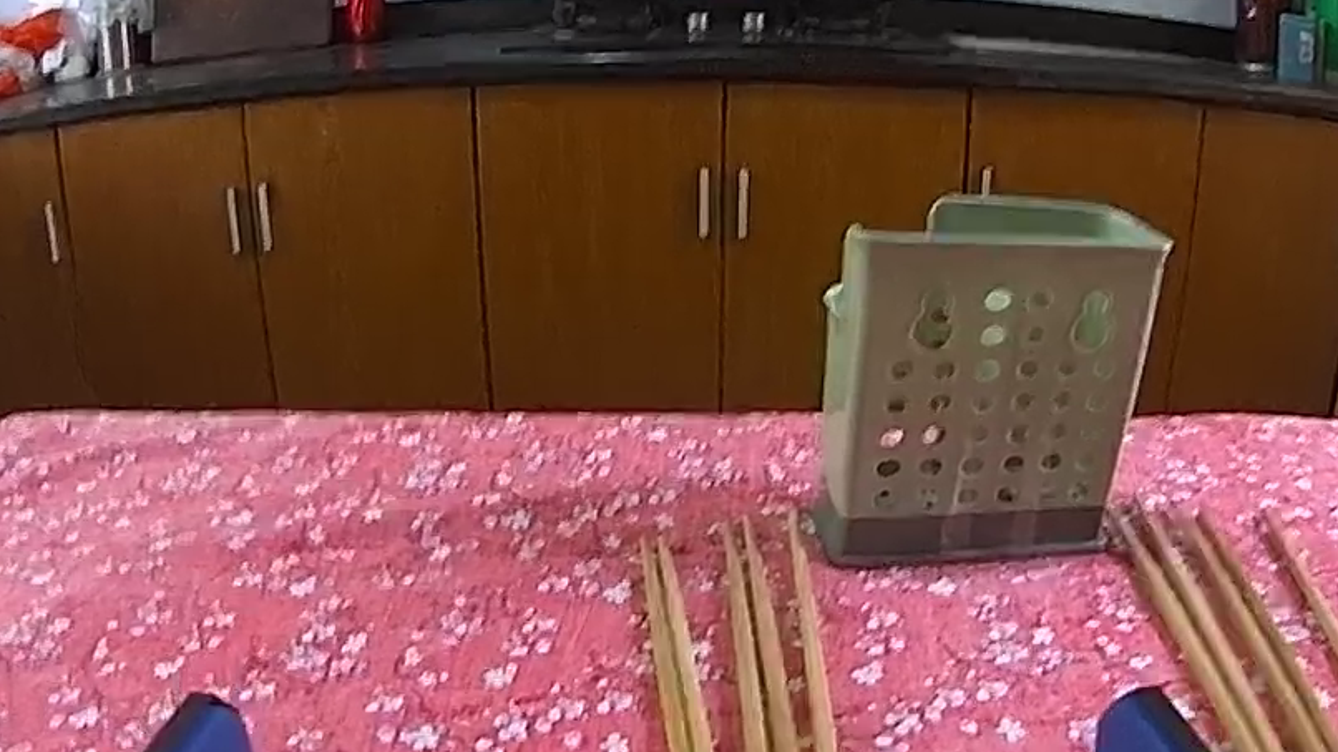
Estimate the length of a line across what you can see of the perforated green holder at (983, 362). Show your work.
Real size ≈ 15.8 cm
Edges: (984, 559), (1001, 196)
Size in pixels = √((1001 - 984)² + (559 - 196)²) = 363 px
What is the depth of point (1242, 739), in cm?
30.4
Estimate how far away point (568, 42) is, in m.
1.59
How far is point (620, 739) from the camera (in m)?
0.33
